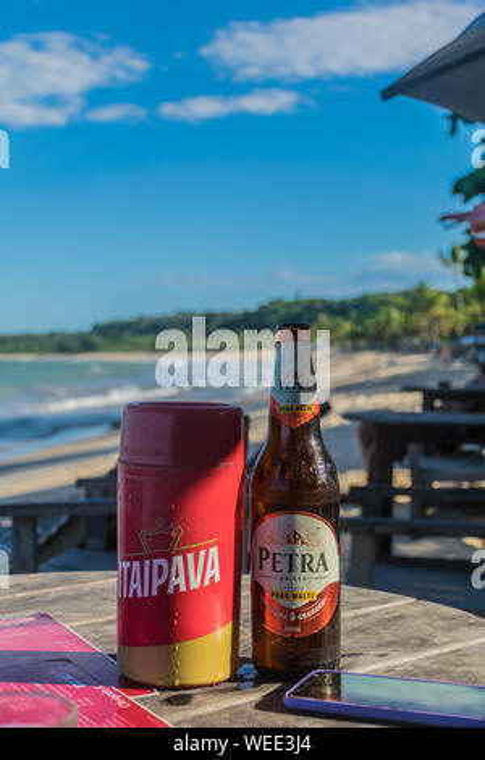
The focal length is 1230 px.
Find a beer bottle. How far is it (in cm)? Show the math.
Location: (295, 524)
Edge pixels: (291, 324), (295, 670)
Apparent span = sqrt((295 - 291)^2 + (670 - 324)^2) = 346 px
Real span: about 23.2 cm
Depth = focal length * real span / apparent span = 1230 * 23.2 / 346 = 82.5 cm
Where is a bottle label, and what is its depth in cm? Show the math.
Location: (295, 573)
Edge pixels: (293, 513), (298, 636)
Apparent span = sqrt((298 - 293)^2 + (636 - 513)^2) = 123 px
Real span: about 8.2 cm
Depth = focal length * real span / apparent span = 1230 * 8.2 / 123 = 82.0 cm
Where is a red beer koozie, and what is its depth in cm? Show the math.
Location: (180, 542)
Edge pixels: (177, 684), (183, 406)
Apparent span = sqrt((183 - 177)^2 + (684 - 406)^2) = 278 px
Real span: about 17.8 cm
Depth = focal length * real span / apparent span = 1230 * 17.8 / 278 = 78.8 cm
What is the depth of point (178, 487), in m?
0.781
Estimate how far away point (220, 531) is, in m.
0.796
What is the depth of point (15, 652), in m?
0.875
